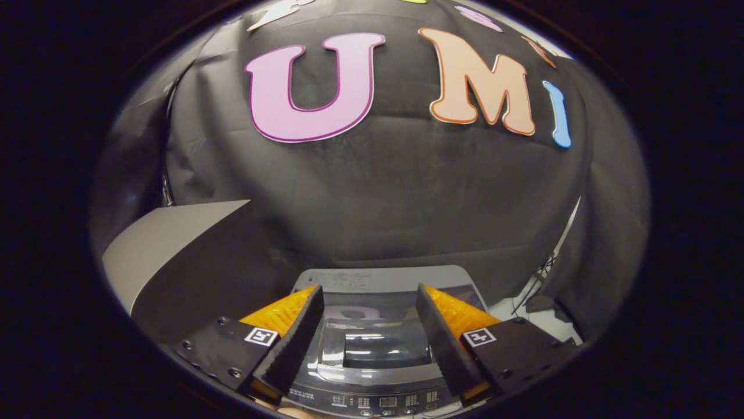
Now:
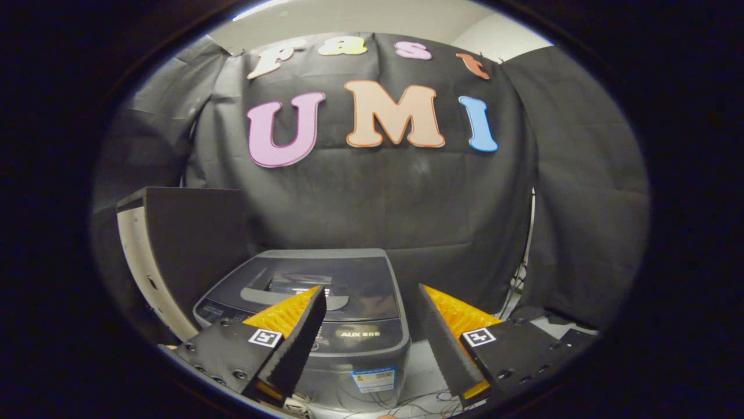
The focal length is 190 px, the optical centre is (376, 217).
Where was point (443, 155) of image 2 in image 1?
[529, 146]
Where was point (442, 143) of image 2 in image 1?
[532, 131]
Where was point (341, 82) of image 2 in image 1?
[409, 27]
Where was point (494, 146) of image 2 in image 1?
[569, 142]
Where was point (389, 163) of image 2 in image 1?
[476, 149]
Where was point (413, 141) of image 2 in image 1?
[507, 123]
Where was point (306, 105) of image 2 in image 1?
[351, 48]
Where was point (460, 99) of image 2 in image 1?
[544, 83]
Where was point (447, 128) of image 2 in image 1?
[535, 115]
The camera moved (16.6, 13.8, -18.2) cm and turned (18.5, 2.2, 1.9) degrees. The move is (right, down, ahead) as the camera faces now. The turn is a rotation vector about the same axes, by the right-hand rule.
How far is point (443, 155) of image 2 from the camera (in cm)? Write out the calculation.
In image 1: (529, 146)
Lens distortion: too large to triangulate
Depth by eye ~ 60.4 cm
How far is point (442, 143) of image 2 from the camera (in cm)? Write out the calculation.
In image 1: (532, 131)
Lens distortion: too large to triangulate
Depth by eye ~ 59.2 cm
